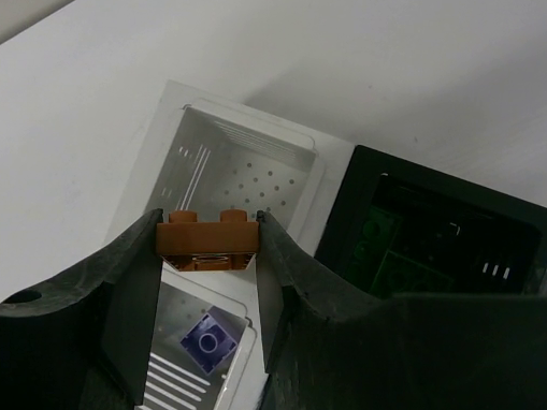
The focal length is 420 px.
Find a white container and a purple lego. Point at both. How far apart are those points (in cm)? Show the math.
White container: pixel (214, 155), depth ≈ 32.8 cm
Purple lego: pixel (212, 337), depth ≈ 29.7 cm
Offset in the image plane ≈ 13.0 cm
Depth offset = 32.8 - 29.7 = 3.1 cm
Distance = √(offset in the image plane² + depth offset²) = √(13.0² + 3.1²) = 13.4 cm
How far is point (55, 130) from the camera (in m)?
0.389
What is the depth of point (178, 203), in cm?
28.5
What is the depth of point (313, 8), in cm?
35.8
